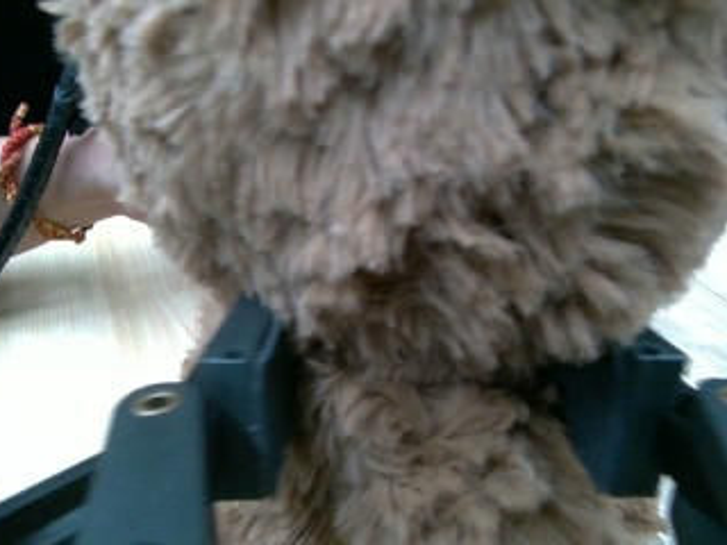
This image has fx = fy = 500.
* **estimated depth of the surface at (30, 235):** 302 millimetres
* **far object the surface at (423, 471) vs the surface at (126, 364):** the surface at (126, 364)
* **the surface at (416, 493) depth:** 76 millimetres
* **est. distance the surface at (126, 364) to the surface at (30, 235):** 99 millimetres
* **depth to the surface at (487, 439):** 76 millimetres
